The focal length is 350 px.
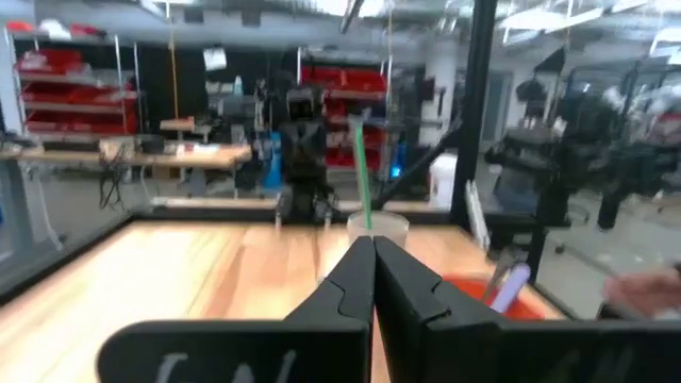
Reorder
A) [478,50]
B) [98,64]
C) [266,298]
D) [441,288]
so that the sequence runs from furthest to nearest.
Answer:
[98,64] > [478,50] > [266,298] > [441,288]

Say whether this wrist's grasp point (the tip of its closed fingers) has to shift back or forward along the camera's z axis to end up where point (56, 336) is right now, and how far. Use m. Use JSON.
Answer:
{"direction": "forward", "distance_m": 0.270}

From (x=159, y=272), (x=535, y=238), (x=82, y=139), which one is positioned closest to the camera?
(x=159, y=272)

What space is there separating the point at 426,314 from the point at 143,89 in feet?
15.124

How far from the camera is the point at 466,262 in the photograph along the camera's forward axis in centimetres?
61.0

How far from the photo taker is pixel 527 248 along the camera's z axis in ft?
2.534

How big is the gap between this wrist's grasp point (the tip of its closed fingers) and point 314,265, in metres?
0.482

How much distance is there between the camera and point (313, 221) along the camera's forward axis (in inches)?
30.23

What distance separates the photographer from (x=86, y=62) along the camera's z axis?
12.256 ft

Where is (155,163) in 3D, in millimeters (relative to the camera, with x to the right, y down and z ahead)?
(-1076, -185, 1970)

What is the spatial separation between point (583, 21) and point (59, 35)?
557.9 cm

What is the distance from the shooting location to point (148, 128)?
3941 millimetres

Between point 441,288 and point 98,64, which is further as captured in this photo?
point 98,64

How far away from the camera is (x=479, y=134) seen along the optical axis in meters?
0.723

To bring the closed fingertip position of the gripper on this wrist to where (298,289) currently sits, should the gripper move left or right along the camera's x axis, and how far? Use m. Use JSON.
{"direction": "left", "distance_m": 0.075}

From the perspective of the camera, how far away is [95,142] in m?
1.958

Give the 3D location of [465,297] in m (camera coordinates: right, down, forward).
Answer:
(0.024, 0.020, 0.068)

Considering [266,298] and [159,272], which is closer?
[266,298]

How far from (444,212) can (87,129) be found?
4395mm

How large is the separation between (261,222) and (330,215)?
15.4 cm

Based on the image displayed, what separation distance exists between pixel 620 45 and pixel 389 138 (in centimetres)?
250.7

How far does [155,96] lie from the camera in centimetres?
390.6

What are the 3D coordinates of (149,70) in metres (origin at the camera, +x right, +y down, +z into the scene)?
(-2.192, -1.412, 3.871)

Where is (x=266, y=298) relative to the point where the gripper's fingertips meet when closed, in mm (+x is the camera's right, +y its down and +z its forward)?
(-116, 123, 365)

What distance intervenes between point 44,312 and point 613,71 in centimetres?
467.4

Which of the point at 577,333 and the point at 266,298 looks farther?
the point at 266,298

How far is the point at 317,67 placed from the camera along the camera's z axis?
3992 mm
